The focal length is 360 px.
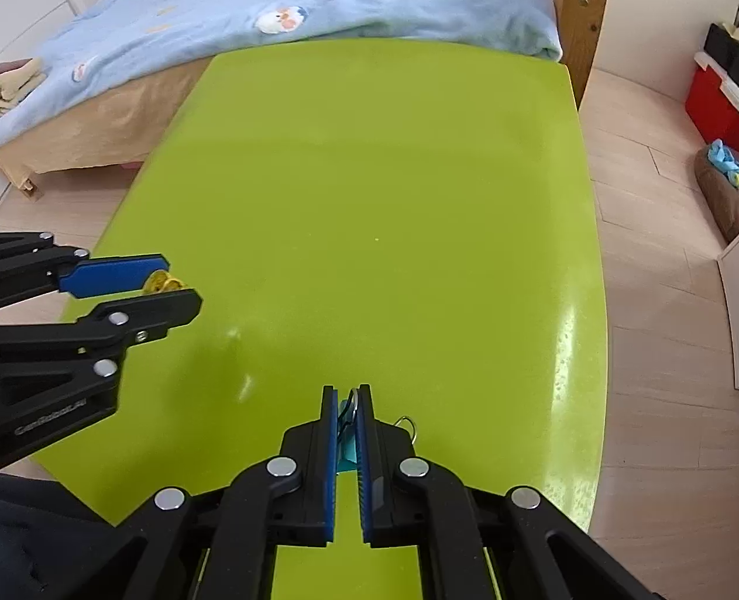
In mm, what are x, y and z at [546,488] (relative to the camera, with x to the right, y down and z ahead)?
(104, 106, 169)

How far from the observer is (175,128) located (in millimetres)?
346

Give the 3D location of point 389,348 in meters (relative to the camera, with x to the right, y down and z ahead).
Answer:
(0.012, 0.028, 0.212)

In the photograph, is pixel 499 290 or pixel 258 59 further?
pixel 258 59

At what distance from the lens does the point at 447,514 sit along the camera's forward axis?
63 millimetres

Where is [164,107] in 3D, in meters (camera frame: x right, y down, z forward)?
(-0.402, -0.394, 0.562)

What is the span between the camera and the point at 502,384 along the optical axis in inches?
7.77

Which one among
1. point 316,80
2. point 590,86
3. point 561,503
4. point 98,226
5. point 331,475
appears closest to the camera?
point 331,475

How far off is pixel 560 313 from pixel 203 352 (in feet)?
0.78

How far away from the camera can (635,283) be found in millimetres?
622

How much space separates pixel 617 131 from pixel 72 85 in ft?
4.89

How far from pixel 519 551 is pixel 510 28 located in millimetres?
518

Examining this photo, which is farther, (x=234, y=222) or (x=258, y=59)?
(x=258, y=59)

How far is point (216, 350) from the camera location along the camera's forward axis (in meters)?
0.22

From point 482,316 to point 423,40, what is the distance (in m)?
0.39

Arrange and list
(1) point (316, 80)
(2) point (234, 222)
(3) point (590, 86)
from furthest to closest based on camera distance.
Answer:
(3) point (590, 86)
(1) point (316, 80)
(2) point (234, 222)

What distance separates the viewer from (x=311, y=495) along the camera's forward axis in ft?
0.24

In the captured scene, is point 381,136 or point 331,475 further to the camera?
point 381,136

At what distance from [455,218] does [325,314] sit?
11.5cm

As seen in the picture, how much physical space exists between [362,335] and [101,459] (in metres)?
0.21

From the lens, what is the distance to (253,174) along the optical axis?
11.32 inches

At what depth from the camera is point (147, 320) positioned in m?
0.12

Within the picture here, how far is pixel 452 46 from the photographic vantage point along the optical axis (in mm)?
368
